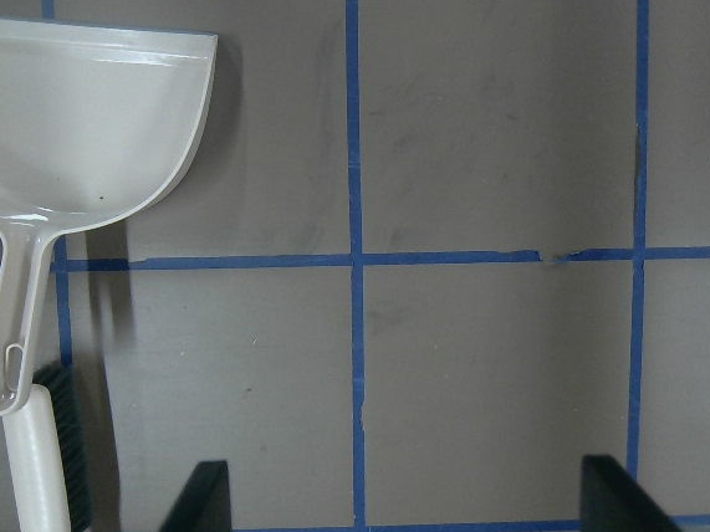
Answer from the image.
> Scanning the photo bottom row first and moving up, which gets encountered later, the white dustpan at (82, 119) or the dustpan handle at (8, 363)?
The white dustpan
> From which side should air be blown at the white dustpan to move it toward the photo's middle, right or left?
Left
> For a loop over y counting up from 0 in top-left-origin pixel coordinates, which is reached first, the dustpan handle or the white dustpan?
The white dustpan
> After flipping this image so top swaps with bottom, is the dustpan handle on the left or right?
Left
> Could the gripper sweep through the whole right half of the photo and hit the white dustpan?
No
